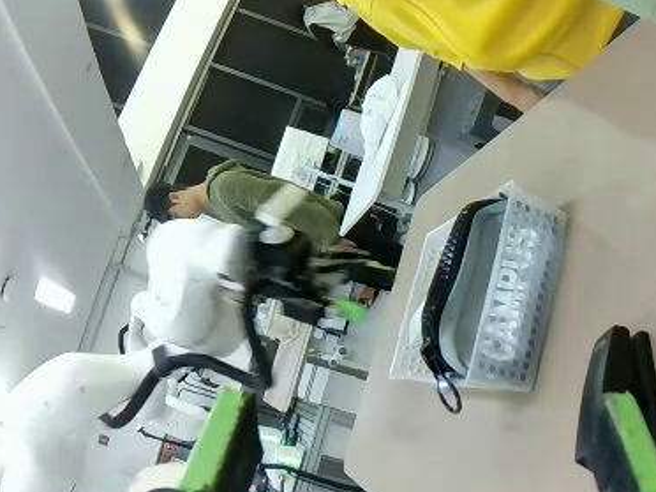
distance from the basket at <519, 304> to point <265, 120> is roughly 599.4 centimetres
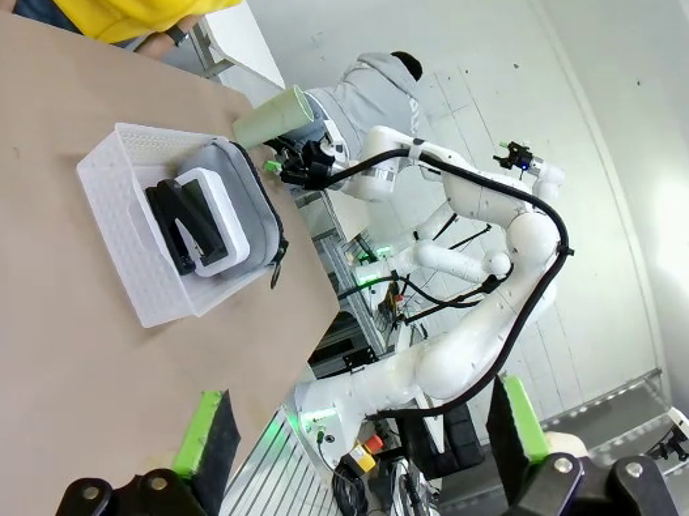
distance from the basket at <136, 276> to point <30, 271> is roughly 12.4 centimetres
